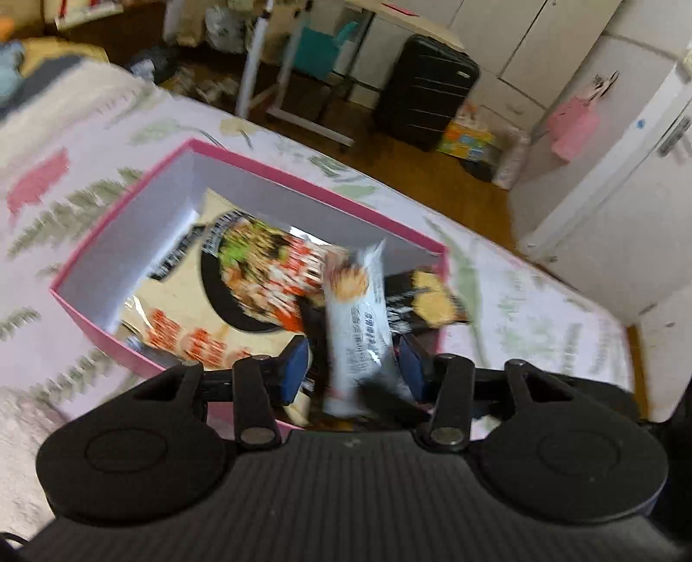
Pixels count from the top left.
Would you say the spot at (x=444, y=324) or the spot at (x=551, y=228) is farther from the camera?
spot at (x=551, y=228)
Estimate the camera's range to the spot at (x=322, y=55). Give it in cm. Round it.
119
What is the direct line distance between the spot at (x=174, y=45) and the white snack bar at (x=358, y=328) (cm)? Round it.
185
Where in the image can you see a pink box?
(x=302, y=182)
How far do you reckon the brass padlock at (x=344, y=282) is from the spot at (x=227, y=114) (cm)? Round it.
no brass padlock visible
